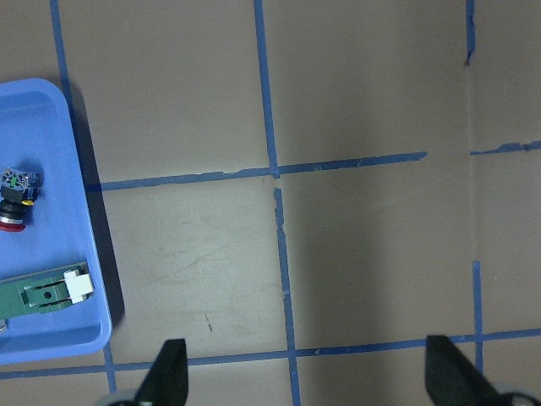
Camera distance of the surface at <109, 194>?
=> 0.488 m
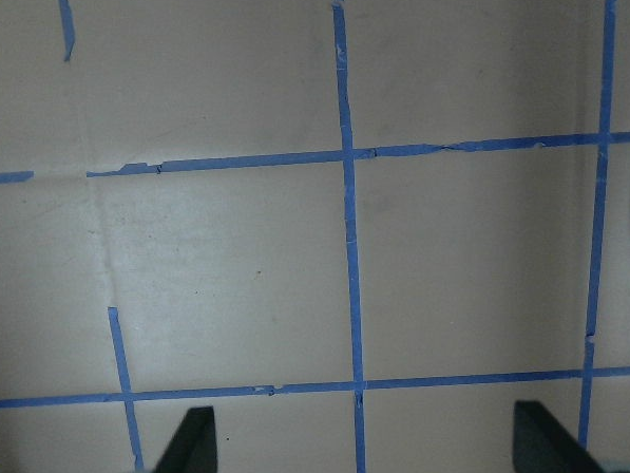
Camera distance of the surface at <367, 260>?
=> 0.482 m
